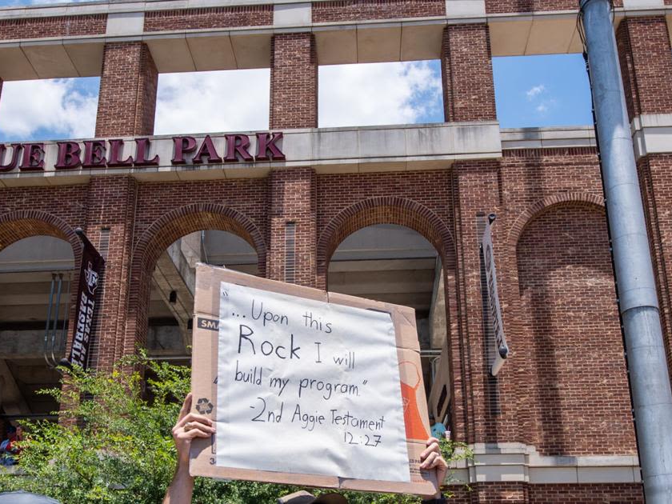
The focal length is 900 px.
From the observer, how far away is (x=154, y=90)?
22.8m

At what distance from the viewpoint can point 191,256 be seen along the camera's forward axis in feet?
90.5

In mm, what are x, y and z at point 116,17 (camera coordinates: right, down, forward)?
(-5570, -5961, 22453)

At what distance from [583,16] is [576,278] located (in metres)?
9.85

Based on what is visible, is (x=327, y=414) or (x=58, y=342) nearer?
(x=327, y=414)

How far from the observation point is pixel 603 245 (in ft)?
66.3

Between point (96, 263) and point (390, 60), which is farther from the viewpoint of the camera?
point (390, 60)

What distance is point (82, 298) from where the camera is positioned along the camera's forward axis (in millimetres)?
18647

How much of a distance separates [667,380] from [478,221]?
10.8 metres

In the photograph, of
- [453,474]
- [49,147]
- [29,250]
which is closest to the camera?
[453,474]

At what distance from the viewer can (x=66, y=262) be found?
27725 millimetres

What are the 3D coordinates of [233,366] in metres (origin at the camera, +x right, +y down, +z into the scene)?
(-0.62, 0.70, 5.41)

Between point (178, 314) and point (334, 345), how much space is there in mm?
23462

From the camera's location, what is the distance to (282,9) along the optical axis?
2224 cm

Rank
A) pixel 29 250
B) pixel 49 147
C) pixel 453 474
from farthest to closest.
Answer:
pixel 29 250 > pixel 49 147 > pixel 453 474

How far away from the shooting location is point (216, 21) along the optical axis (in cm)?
2219

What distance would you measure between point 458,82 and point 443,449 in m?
9.48

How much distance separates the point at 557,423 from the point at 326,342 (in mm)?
14159

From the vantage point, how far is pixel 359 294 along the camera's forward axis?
106ft

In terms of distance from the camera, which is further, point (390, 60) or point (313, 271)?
point (390, 60)

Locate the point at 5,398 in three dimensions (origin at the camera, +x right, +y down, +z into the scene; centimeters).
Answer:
(-1297, 573, 3446)

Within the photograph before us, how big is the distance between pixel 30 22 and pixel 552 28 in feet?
42.9

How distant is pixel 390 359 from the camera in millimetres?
6072
